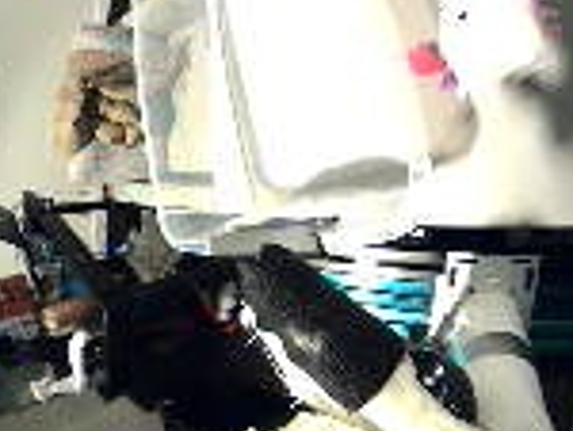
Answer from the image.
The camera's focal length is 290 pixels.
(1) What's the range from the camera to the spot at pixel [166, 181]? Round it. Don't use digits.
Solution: Thirty-four centimetres
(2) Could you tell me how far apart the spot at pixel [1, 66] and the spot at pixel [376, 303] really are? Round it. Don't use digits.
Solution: Two hundred eighty-two centimetres
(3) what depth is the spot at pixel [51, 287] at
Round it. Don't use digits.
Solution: Ninety-four centimetres
